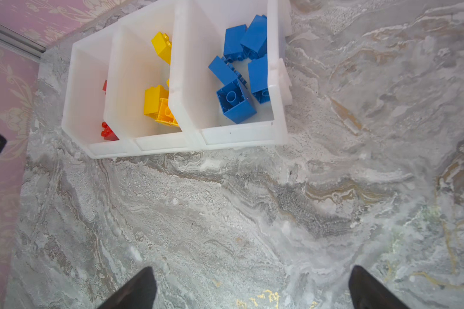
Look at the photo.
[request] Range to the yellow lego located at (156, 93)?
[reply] It's about 0.302 metres away.
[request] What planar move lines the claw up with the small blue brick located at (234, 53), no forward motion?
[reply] Go 0.019 metres left and 0.094 metres up.
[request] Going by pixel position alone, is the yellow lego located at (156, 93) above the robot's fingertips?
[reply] Yes.
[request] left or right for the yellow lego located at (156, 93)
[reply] Left!
